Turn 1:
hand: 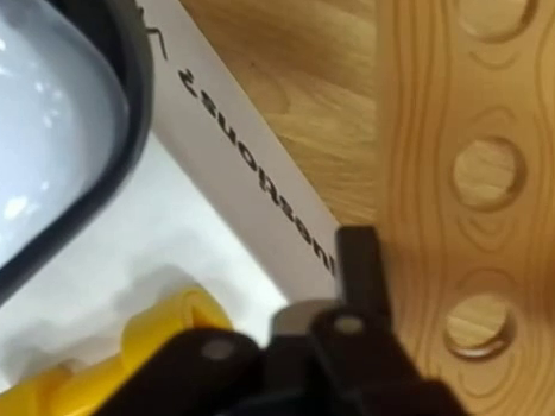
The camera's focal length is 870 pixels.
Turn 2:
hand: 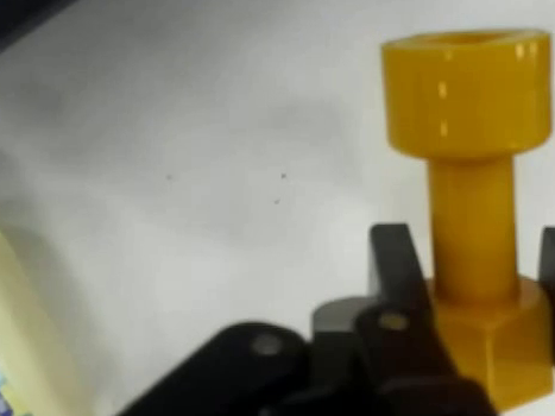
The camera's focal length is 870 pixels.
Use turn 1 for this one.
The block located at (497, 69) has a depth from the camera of 151 mm.
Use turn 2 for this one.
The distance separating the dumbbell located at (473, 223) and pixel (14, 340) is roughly 89 mm.
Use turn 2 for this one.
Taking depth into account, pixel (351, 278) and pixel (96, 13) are 83 mm apart.
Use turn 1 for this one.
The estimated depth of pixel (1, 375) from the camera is 255 mm.
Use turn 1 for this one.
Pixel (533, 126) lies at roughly 155 mm from the camera.
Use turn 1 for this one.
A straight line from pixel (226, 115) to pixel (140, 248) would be 70 mm long.
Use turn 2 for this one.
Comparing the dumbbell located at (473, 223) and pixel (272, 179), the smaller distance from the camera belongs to the dumbbell located at (473, 223).
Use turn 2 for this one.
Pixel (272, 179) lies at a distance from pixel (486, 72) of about 68 mm.
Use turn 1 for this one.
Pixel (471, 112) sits 154 mm from the camera.
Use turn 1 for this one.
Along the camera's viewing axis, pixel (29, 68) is 166 mm out.
